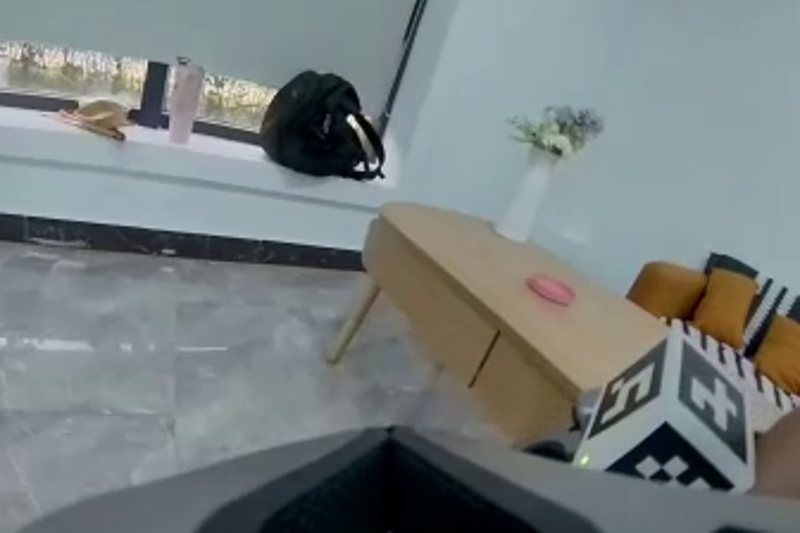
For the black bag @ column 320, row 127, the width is 38.9 centimeters.
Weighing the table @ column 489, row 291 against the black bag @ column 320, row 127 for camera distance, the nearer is the table.
